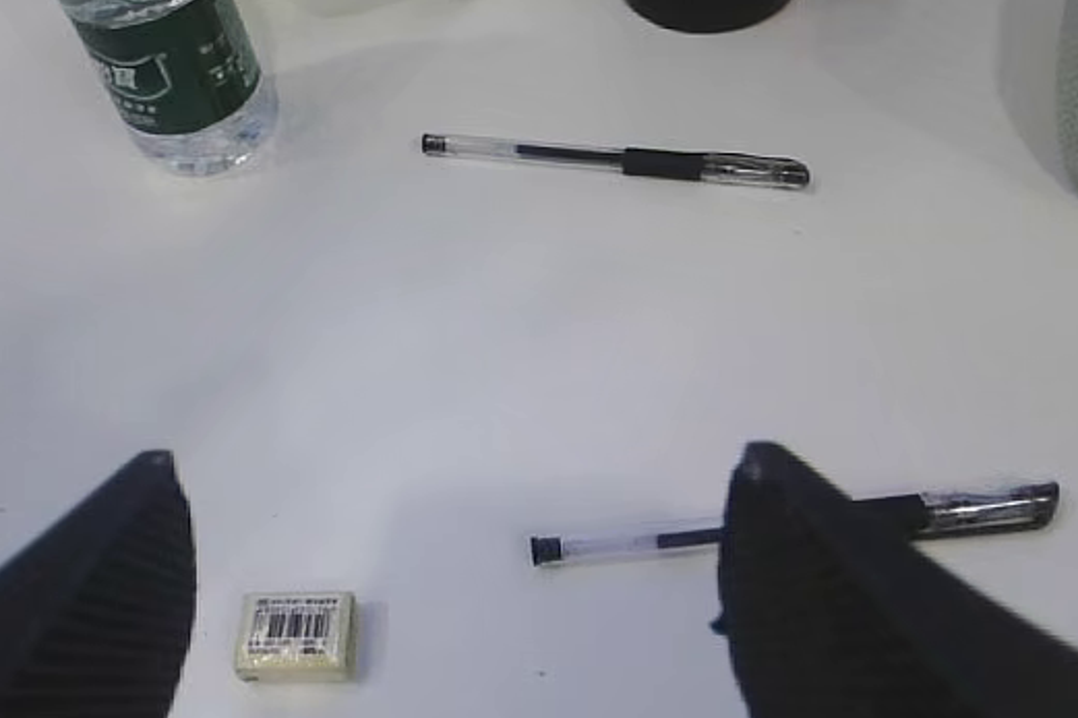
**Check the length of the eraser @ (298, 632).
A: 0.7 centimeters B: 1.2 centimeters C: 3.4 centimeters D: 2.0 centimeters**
C: 3.4 centimeters

